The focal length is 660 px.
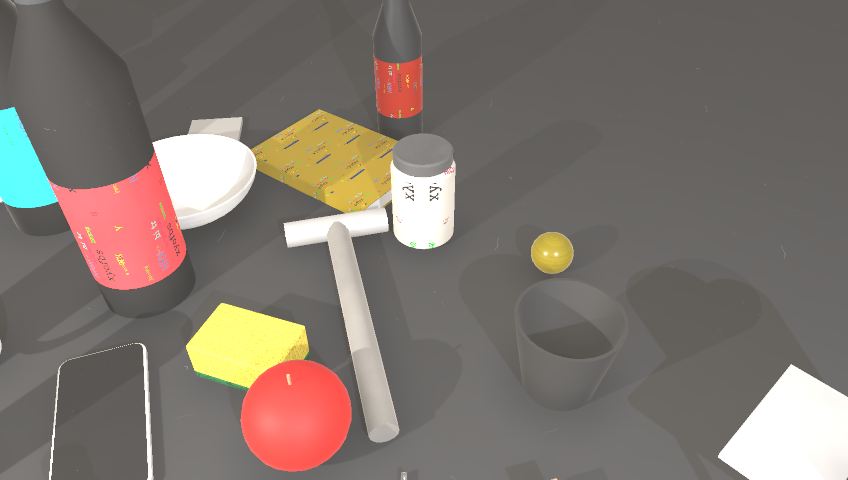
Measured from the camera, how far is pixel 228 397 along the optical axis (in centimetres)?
56.4

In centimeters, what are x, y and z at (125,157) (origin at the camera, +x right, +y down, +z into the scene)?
(-24.3, -6.7, 53.4)

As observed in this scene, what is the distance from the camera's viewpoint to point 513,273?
2.224ft

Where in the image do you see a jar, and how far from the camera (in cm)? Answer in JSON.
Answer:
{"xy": [423, 190], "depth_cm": 64.8}

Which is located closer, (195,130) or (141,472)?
(141,472)

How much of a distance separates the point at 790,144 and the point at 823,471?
1.836 ft

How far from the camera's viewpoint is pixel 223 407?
1.827 ft

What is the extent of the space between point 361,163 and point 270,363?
1.070ft

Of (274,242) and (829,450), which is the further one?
(274,242)

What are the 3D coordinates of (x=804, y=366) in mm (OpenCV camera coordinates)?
(339, 113, 585)

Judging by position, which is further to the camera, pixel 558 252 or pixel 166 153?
pixel 166 153

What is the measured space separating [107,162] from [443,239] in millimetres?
331

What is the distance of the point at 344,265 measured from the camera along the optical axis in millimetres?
652

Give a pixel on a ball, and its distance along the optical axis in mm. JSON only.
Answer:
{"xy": [552, 252], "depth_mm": 649}

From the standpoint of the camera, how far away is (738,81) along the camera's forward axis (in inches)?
38.94

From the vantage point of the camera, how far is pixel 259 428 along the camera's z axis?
0.469 metres

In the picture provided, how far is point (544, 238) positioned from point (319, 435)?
1.001 feet

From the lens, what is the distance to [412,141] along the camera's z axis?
0.665m

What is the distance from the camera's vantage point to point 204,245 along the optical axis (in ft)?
2.345
